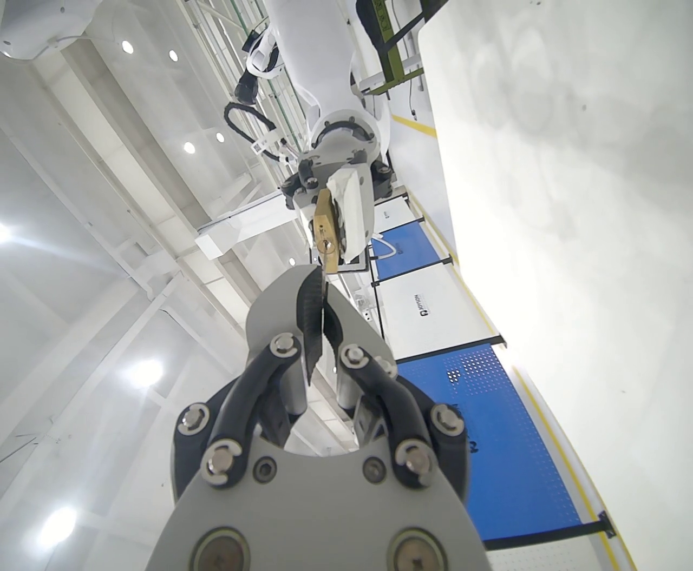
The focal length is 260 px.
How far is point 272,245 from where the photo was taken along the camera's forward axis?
5359mm

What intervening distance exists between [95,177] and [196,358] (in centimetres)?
245.2

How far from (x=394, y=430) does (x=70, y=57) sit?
4888 millimetres

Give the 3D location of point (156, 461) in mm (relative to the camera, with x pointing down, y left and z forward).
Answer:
(1817, 1795, 2585)

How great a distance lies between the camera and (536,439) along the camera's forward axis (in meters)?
1.676

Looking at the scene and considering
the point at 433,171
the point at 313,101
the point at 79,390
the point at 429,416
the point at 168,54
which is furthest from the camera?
the point at 168,54

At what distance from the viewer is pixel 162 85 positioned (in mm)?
3509

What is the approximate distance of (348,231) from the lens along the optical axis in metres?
0.165

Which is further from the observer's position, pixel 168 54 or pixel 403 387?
pixel 168 54

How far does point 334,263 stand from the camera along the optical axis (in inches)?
6.46

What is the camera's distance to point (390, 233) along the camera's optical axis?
4.401 meters

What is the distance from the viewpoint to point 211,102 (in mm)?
4410

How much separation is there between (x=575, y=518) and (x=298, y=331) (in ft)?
7.481

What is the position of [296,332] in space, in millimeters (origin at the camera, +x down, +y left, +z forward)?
(17, 12, 98)

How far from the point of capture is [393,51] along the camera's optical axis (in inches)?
51.20

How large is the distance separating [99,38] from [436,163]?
15.180 feet

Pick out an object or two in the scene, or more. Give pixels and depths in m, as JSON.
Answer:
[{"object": "round keyhole", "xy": [325, 246], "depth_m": 0.161}]

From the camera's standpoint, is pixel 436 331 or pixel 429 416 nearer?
pixel 429 416
